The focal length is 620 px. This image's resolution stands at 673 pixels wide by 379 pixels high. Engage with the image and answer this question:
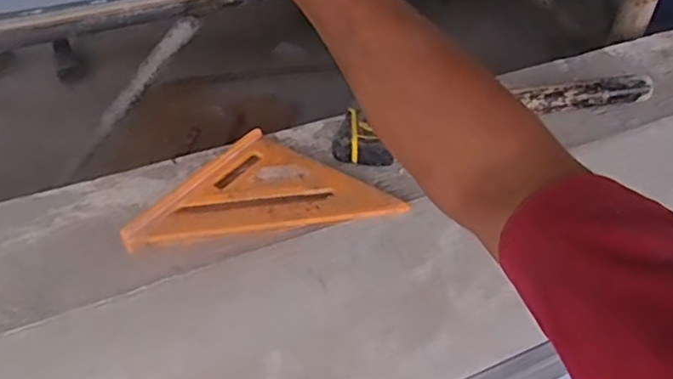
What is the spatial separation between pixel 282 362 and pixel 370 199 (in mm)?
215

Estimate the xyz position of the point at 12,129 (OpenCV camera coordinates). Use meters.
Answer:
(-1.083, -0.201, 2.133)

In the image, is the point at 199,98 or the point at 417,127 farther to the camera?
the point at 199,98

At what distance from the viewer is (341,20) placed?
15.77 inches

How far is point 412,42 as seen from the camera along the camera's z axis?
376 millimetres

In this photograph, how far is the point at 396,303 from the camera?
678 millimetres

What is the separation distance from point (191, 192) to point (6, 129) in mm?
1837

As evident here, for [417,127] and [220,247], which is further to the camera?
[220,247]

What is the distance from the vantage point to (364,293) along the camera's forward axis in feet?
2.123

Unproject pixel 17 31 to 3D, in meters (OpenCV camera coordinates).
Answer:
(-0.622, -0.310, 1.242)

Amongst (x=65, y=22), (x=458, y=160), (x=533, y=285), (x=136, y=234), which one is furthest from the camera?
(x=65, y=22)

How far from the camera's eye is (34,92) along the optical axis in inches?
94.57

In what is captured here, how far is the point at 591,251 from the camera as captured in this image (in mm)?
288

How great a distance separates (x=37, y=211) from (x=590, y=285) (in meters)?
0.488

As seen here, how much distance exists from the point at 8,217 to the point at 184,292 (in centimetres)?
18.1

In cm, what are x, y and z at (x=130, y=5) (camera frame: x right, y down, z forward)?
(-43.6, -39.1, 133.9)

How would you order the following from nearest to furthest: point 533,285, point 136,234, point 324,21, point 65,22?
point 533,285 < point 324,21 < point 136,234 < point 65,22

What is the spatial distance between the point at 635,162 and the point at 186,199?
50.1 centimetres

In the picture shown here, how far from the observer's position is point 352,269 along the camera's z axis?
0.612 meters

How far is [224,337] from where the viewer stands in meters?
0.604

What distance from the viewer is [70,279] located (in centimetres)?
52.2

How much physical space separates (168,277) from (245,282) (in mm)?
71

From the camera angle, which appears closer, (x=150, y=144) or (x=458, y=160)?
(x=458, y=160)
